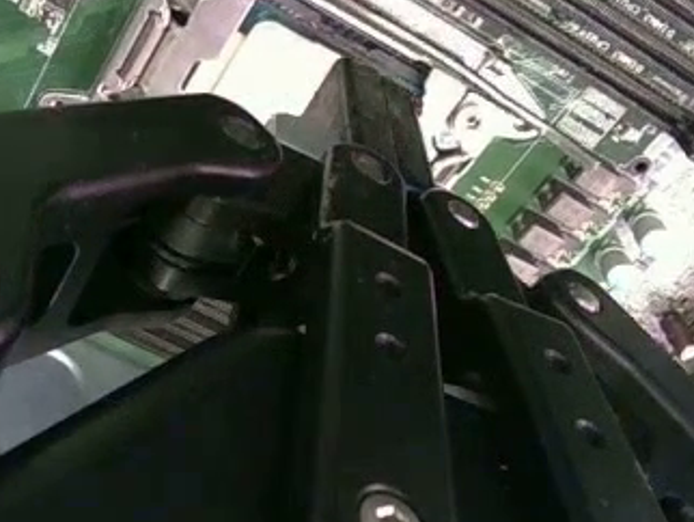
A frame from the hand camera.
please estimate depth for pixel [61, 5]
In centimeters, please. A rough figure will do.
18 centimeters
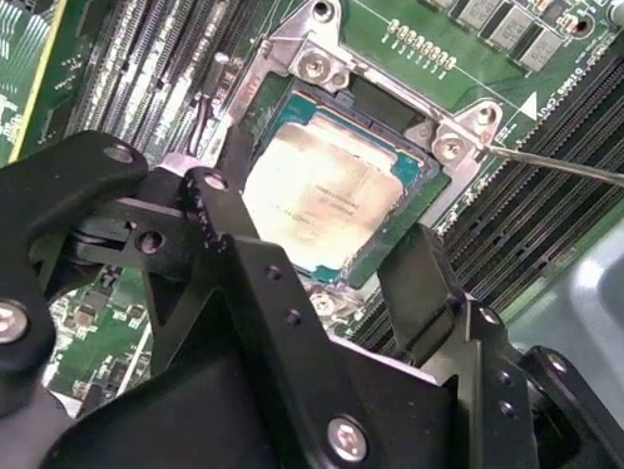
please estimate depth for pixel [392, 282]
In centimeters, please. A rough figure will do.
15 centimeters
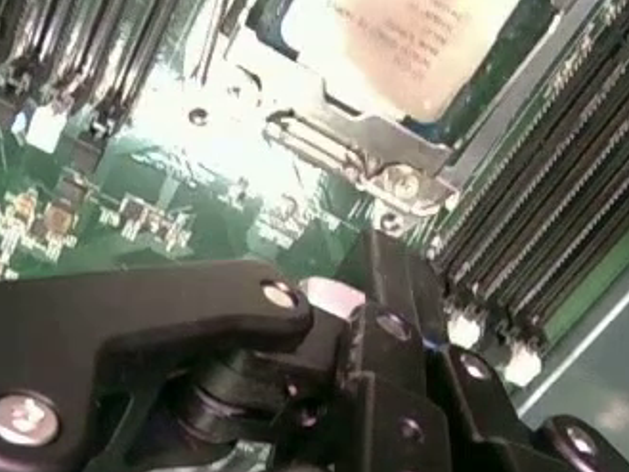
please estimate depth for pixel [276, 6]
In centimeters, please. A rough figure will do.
18 centimeters
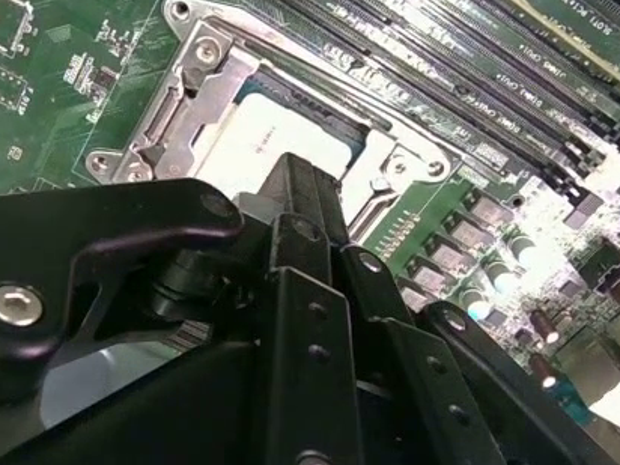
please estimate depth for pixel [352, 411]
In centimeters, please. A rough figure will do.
8 centimeters
